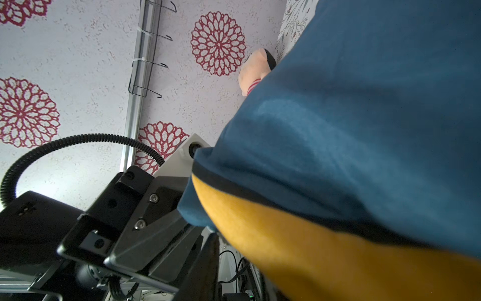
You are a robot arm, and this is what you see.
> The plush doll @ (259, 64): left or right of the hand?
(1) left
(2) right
(2) right
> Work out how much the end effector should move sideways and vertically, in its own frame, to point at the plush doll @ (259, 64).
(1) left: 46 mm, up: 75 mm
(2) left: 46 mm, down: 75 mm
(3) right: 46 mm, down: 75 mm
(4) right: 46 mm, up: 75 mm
(4) right: 46 mm, up: 75 mm
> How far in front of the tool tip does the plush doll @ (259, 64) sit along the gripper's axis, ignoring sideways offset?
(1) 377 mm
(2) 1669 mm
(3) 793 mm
(1) 377 mm
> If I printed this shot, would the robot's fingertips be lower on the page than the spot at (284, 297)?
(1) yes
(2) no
(2) no
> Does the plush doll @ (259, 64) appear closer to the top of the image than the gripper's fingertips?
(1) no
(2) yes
(2) yes
